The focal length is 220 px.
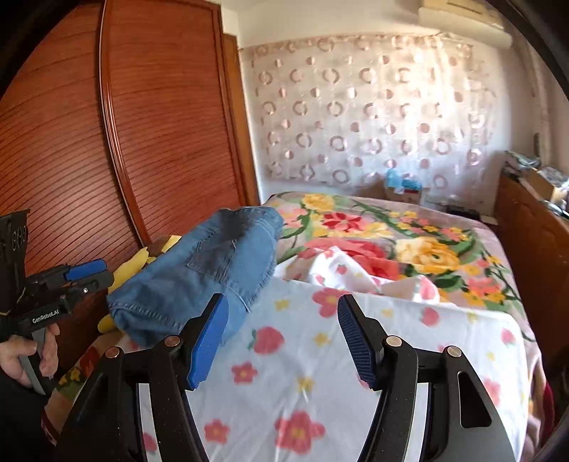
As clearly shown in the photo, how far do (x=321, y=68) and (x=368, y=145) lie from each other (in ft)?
2.63

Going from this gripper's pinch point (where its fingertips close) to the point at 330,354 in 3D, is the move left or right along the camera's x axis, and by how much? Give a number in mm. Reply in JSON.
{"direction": "right", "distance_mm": 69}

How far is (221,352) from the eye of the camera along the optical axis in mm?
295

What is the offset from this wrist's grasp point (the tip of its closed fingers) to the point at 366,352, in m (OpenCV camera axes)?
(0.033, 0.006, -0.053)

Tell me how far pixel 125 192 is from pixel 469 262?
4.607ft

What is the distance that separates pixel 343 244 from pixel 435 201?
1.29 metres

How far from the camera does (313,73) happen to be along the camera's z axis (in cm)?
145.5

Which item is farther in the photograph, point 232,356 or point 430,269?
point 430,269

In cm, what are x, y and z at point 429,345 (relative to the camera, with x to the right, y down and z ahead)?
(22.4, 15.2, 25.5)

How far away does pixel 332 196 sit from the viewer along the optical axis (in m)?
1.40

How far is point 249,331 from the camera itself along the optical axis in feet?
1.07

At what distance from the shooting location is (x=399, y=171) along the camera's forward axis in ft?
5.36

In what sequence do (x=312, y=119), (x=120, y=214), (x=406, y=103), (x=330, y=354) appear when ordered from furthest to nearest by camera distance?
1. (x=312, y=119)
2. (x=406, y=103)
3. (x=120, y=214)
4. (x=330, y=354)

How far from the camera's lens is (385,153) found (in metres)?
1.61

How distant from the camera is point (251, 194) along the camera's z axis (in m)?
1.25

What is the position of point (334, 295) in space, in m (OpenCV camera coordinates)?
(0.092, 0.088, 0.375)

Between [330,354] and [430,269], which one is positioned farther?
[430,269]

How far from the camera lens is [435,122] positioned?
1251 millimetres

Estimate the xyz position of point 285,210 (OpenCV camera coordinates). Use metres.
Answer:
(0.021, -0.207, 1.266)

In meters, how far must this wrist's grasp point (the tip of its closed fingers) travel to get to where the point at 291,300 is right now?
0.26

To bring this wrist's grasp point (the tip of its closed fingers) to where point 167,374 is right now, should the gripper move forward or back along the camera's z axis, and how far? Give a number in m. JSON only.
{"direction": "back", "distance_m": 0.071}

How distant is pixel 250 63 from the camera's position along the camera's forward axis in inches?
61.91

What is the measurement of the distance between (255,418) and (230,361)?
0.10 m

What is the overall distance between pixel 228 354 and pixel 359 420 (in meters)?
0.21

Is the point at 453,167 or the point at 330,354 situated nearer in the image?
the point at 330,354

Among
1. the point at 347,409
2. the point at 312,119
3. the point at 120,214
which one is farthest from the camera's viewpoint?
the point at 312,119

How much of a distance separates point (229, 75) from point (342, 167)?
4.262ft
